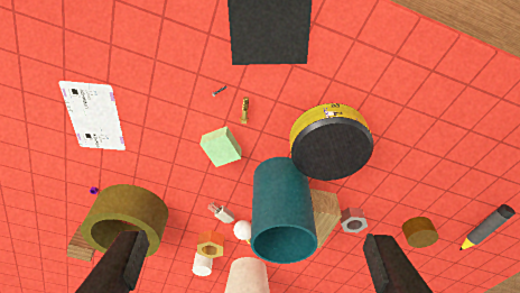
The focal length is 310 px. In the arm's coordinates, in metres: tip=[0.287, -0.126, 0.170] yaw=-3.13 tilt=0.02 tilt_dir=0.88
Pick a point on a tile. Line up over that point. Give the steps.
Tile: at (269, 20)
Going straight down, the gripper lands at: (261, 29)
Offset right in the picture ~ 0.007 m
Offset up in the picture ~ 0.008 m
Picture right, in the arm's axes = (cos(yaw), sin(yaw)) = (cos(-3.13), sin(-3.13)) = (-1.000, -0.012)
Picture up, in the arm's axes = (-sin(yaw), cos(yaw)) = (0.012, -1.000)
Move = offset right * picture right + offset up * picture up = 0.007 * (-1.000, -0.012) + 0.008 * (0.012, -1.000) = (-0.007, -0.008) m
Goal = tip + move = (0.287, -0.126) + (-0.007, -0.008) = (0.280, -0.134) m
Distance to move = sqrt((-0.007)**2 + (-0.008)**2) = 0.011 m
Lined up before the move (within 0.02 m)? 0.011 < 0.02, so yes
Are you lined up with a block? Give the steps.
Block: at (221, 146)
Going straight down, the gripper lands at: (261, 29)
Offset right in the picture ~ -0.042 m
Offset up in the picture ~ -0.123 m
Picture right, in the arm's axes = (cos(yaw), sin(yaw)) = (cos(-3.13), sin(-3.13)) = (-1.000, -0.012)
Picture up, in the arm's axes = (-sin(yaw), cos(yaw)) = (0.012, -1.000)
Move = offset right * picture right + offset up * picture up = -0.042 * (-1.000, -0.012) + (-0.123) * (0.012, -1.000) = (0.041, 0.124) m
Goal = tip + move = (0.287, -0.126) + (0.041, 0.124) = (0.328, -0.002) m
Distance to move = sqrt(0.041**2 + 0.124**2) = 0.131 m
Lined up (within 0.02 m)? 0.131 >= 0.02, so no
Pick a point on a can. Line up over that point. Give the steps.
Can: at (331, 142)
Going straight down, the gripper lands at: (261, 29)
Offset right in the picture ~ 0.072 m
Offset up in the picture ~ -0.100 m
Picture right, in the arm's axes = (cos(yaw), sin(yaw)) = (cos(-3.13), sin(-3.13)) = (-1.000, -0.012)
Picture up, in the arm's axes = (-sin(yaw), cos(yaw)) = (0.012, -1.000)
Move = offset right * picture right + offset up * picture up = 0.072 * (-1.000, -0.012) + (-0.100) * (0.012, -1.000) = (-0.073, 0.099) m
Goal = tip + move = (0.287, -0.126) + (-0.073, 0.099) = (0.214, -0.027) m
Distance to move = sqrt((-0.073)**2 + 0.099**2) = 0.123 m
Lined up before the move (within 0.02 m)? 0.123 >= 0.02, so no
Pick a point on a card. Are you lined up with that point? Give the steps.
Card: at (93, 115)
Going straight down, the gripper lands at: (261, 29)
Offset right in the picture ~ -0.184 m
Offset up in the picture ~ -0.094 m
Picture right, in the arm's axes = (cos(yaw), sin(yaw)) = (cos(-3.13), sin(-3.13)) = (-1.000, -0.012)
Picture up, in the arm's axes = (-sin(yaw), cos(yaw)) = (0.012, -1.000)
Move = offset right * picture right + offset up * picture up = -0.184 * (-1.000, -0.012) + (-0.094) * (0.012, -1.000) = (0.183, 0.096) m
Goal = tip + move = (0.287, -0.126) + (0.183, 0.096) = (0.470, -0.030) m
Distance to move = sqrt(0.183**2 + 0.096**2) = 0.207 m
Lined up (within 0.02 m)? 0.207 >= 0.02, so no
